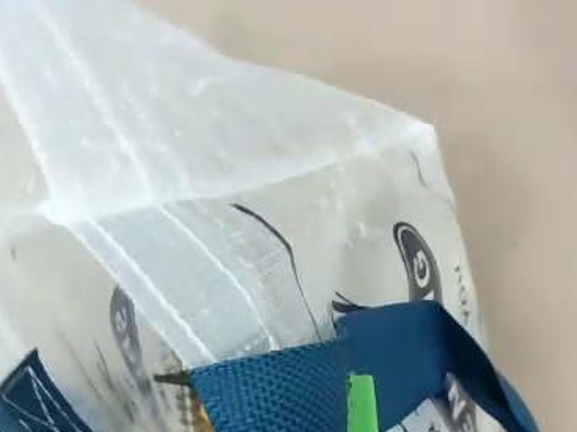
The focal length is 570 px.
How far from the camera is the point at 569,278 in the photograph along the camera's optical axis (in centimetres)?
35.6

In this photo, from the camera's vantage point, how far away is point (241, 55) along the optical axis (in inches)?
15.59

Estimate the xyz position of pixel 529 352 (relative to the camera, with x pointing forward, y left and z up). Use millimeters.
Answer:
(365, -168, -92)

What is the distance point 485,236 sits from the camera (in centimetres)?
36.8

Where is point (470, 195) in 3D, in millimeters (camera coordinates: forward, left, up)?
(368, -121, 15)

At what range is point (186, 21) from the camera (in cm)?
40.3

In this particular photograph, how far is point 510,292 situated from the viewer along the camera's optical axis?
0.37 metres

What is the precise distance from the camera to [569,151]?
0.35 metres

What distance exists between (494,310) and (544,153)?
0.11 meters

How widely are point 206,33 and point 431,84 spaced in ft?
0.54

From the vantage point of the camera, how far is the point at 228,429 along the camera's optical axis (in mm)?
94

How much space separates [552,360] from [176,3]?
37.5 cm

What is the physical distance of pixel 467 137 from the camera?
366mm

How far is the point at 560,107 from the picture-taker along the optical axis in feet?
1.15

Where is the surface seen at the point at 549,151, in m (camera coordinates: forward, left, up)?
(0.354, -0.174, 0.047)
